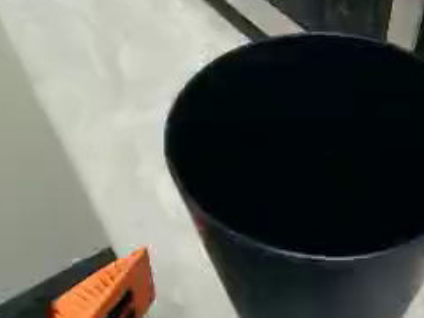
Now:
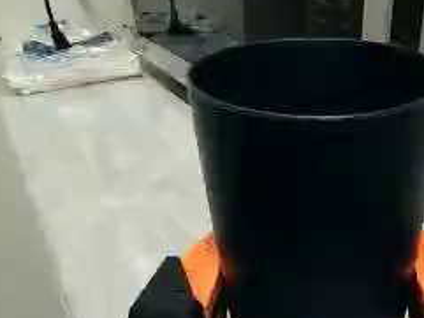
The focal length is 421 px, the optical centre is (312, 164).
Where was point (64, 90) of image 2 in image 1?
out of view
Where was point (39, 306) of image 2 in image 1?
[65, 175]
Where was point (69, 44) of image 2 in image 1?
out of view
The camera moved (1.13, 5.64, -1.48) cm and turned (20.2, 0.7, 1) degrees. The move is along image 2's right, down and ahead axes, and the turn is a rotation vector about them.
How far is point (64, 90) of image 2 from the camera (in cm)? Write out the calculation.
Same point in image 1: out of view, so can't triangulate
Depth by eye ≈ 60.6 cm
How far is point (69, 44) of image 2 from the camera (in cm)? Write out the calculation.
Same point in image 1: out of view, so can't triangulate
Depth by eye ≈ 66.0 cm
